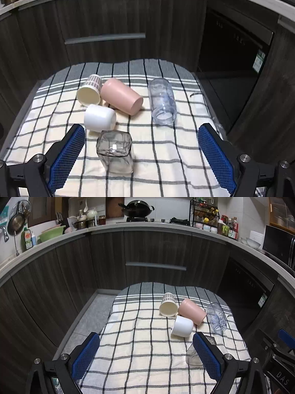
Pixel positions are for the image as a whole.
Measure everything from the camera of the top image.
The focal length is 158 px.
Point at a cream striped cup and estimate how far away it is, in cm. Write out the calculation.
Pixel: (89, 93)
Edge pixels: (77, 89), (100, 90)
Size in the image = √((100 − 77)² + (90 − 89)²) = 23 px
Real size ≈ 6.6 cm
Distance from the camera = focal length × real size ÷ size in the image = 158 × 6.6 ÷ 23 = 45.3 cm
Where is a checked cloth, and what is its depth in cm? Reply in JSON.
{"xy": [165, 183], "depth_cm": 27.7}
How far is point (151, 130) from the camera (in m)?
0.390
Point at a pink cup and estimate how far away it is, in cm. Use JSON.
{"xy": [122, 96], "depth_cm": 41.1}
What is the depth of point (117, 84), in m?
0.433
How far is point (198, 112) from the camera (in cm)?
42.8
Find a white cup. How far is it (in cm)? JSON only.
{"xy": [100, 118], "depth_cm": 35.2}
